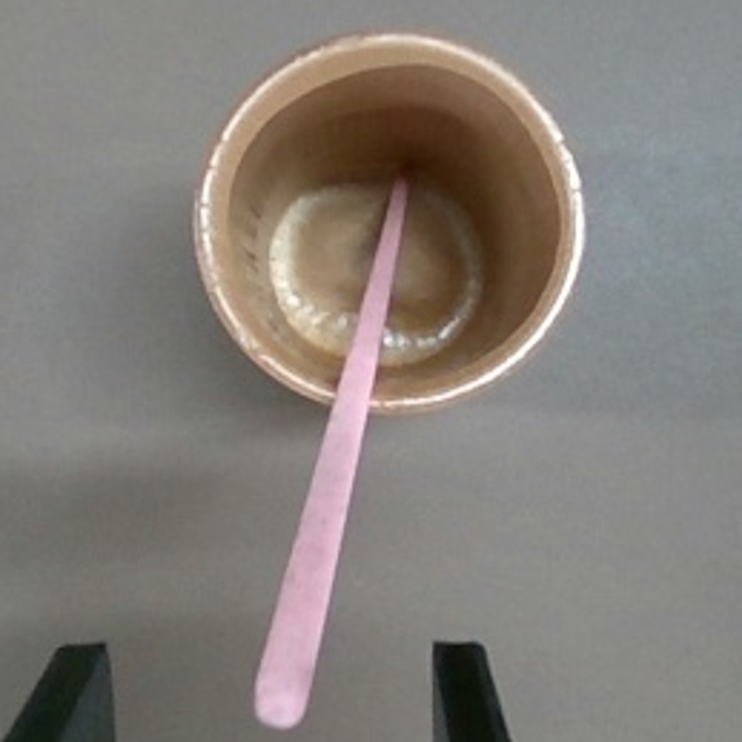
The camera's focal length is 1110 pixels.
The cup — how wide is it in reality, in millimeters? Leave out the unit. 79
depth of the cup
Use millimeters. Leave out the unit. 276
Along the viewing direction, how far away is the pale pink stick, in millimeters? Leave out the unit. 153
